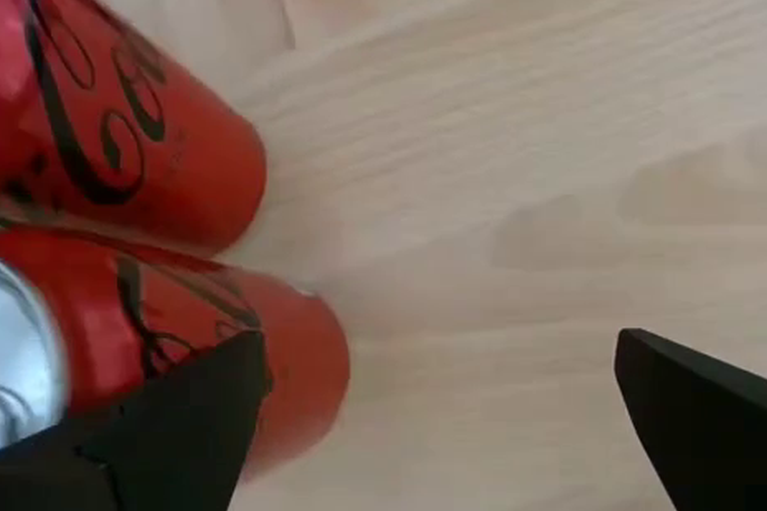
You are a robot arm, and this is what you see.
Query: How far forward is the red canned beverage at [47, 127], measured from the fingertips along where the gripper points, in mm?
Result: That'd be 19 millimeters.
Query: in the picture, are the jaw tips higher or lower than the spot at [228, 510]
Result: In the picture, the jaw tips appear higher than the spot at [228, 510].
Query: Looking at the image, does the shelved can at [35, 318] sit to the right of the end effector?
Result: No.
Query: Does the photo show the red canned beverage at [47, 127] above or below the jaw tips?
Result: In the photo, the red canned beverage at [47, 127] is above the jaw tips.
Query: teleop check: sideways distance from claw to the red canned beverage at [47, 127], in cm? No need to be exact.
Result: Maybe 8 centimeters to the left.
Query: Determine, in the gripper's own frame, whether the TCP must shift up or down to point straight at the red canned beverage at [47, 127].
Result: You'd move up.
